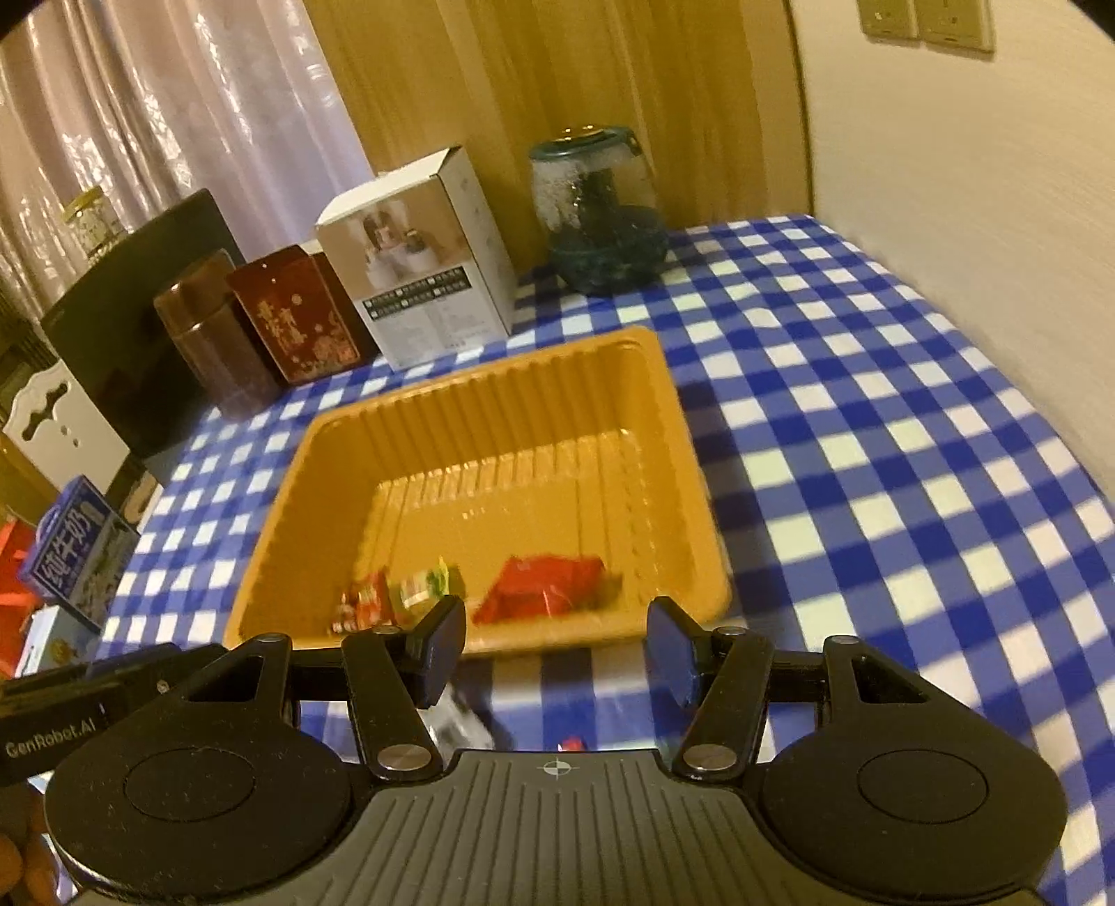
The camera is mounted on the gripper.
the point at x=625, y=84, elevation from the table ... 20 cm
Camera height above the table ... 25 cm
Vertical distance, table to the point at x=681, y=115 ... 15 cm
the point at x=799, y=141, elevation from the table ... 10 cm
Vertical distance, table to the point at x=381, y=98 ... 26 cm
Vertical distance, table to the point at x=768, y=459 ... 0 cm
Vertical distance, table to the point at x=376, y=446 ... 3 cm
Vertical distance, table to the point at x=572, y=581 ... 3 cm
